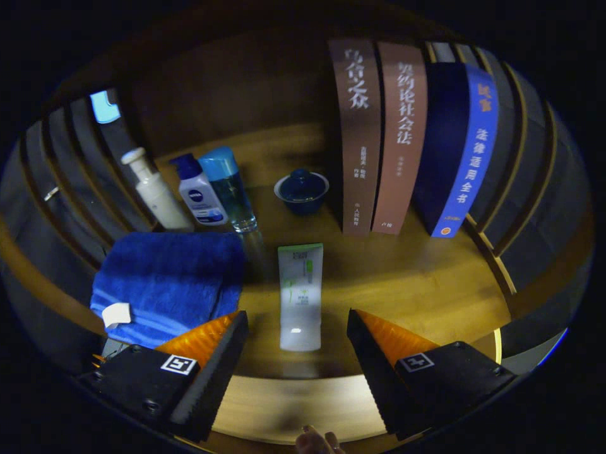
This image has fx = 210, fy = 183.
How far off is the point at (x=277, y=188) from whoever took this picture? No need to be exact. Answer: 0.29 metres.
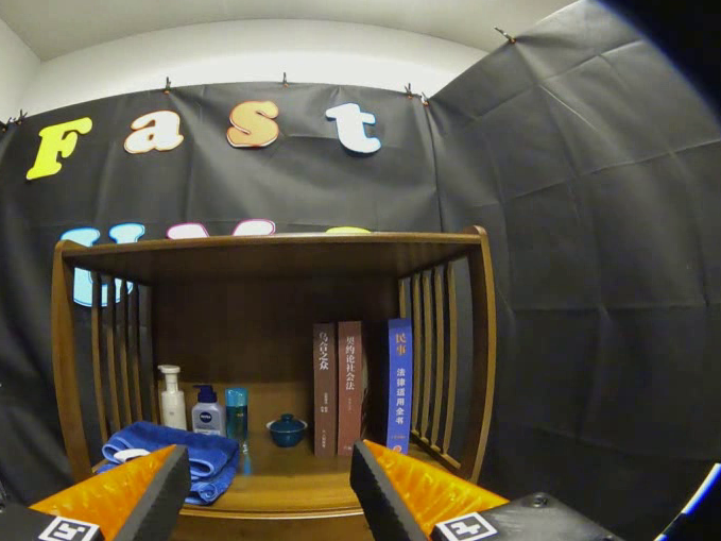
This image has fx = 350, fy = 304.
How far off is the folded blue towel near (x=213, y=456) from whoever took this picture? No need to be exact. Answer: 0.37 metres.
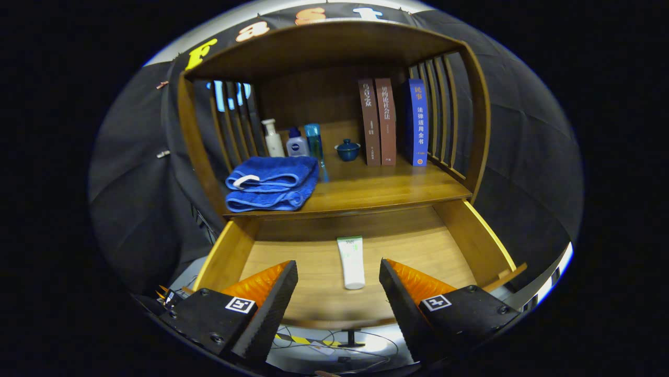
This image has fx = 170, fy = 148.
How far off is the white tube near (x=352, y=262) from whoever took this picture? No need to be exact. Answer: 0.31 metres.
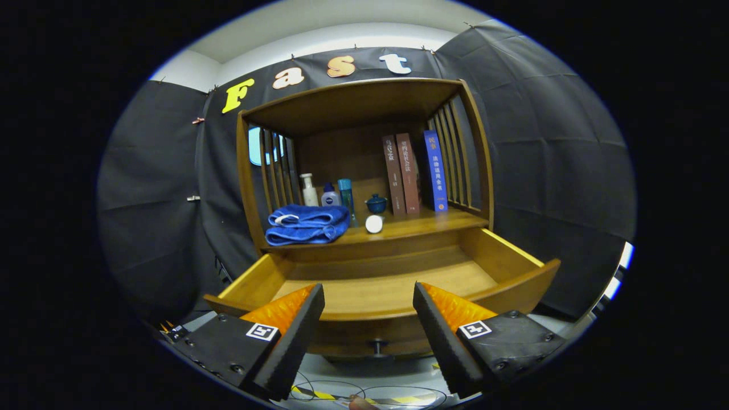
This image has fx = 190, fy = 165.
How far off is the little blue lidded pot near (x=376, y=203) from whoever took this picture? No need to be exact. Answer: 0.58 metres.
